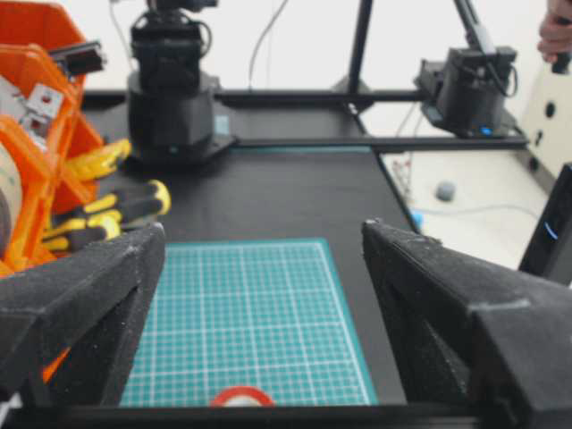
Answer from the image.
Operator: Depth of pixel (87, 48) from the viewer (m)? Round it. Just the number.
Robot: 0.44
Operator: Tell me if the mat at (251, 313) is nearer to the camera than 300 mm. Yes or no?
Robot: No
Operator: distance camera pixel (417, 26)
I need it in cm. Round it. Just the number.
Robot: 210
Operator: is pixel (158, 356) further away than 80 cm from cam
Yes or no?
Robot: No
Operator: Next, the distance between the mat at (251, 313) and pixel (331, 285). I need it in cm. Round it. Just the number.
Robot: 10
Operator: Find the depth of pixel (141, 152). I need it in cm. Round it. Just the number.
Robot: 81
